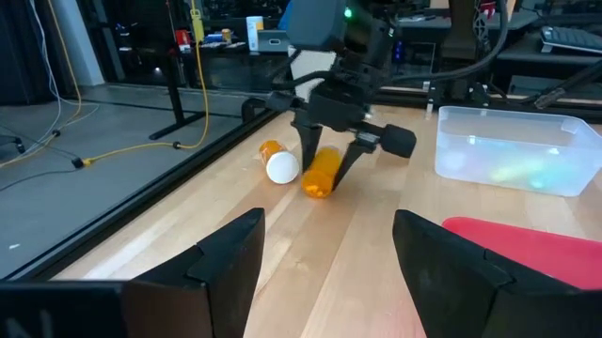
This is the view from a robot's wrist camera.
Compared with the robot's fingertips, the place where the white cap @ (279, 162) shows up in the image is higher.
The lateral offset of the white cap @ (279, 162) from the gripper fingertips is 0.043 metres to the left.
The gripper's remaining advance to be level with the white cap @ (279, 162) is 0.288 metres.
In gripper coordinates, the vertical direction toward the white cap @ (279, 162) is down.
